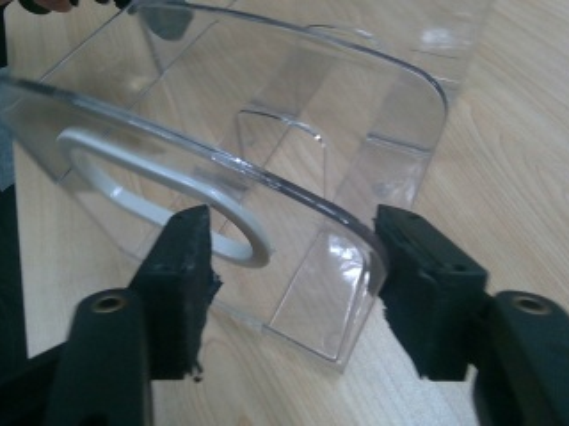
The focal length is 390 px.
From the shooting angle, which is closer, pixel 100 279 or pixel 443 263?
pixel 443 263

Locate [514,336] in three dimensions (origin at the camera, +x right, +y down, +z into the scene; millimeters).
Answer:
(36, 19, 63)

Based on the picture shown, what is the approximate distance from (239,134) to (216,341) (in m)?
0.156

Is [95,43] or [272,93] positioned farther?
[95,43]

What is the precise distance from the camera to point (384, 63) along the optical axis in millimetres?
329

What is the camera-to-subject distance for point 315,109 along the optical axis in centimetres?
30.3

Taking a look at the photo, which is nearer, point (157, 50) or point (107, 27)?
point (157, 50)

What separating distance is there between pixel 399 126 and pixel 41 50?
13.91 inches

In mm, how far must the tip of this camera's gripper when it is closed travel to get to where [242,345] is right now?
117

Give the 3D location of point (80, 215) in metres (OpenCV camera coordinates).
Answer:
(-0.141, 0.002, 0.259)

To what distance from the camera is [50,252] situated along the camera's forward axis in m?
0.243

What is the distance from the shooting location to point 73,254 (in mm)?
242

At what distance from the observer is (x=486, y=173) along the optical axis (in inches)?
10.31

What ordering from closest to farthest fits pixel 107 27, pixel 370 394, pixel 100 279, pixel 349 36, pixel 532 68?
pixel 370 394 → pixel 100 279 → pixel 532 68 → pixel 349 36 → pixel 107 27

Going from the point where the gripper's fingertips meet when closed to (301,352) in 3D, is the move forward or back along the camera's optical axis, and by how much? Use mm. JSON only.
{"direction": "forward", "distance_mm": 91}

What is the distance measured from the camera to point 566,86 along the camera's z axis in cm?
30.2

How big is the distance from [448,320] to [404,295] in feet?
0.035

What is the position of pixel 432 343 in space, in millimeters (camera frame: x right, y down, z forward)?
(29, 25, 77)

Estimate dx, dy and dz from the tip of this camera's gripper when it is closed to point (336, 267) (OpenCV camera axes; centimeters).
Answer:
(2.9, 2.5, 11.7)

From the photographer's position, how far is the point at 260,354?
0.669 ft

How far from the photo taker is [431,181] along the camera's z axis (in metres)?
0.260

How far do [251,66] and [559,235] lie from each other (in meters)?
0.257

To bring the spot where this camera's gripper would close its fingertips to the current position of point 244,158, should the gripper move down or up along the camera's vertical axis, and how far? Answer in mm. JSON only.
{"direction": "up", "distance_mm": 46}

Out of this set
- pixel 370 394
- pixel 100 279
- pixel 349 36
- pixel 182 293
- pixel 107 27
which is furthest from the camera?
pixel 107 27

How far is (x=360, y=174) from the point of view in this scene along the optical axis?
0.266m

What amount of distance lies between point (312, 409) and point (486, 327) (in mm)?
140

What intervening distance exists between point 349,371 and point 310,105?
0.198 metres
